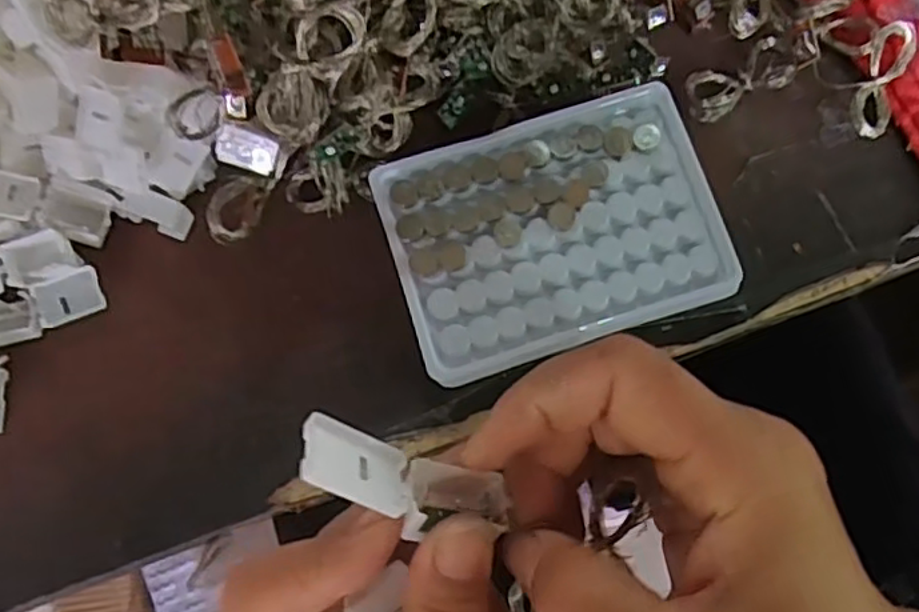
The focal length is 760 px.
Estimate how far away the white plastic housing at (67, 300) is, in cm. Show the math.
Opposite edges: (34, 308), (100, 284)
Real size ≈ 3.0 cm
Size in pixels = √((100 − 34)² + (308 − 284)²) = 70 px
Depth = focal length × real size / size in pixels = 760 × 3.0 / 70 = 32.6 cm
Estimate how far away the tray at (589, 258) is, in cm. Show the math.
Opposite edges: (400, 283), (709, 186)
Real size ≈ 13.3 cm
Size in pixels = √((709 − 400)² + (283 − 186)²) = 324 px
Depth = focal length × real size / size in pixels = 760 × 13.3 / 324 = 31.2 cm
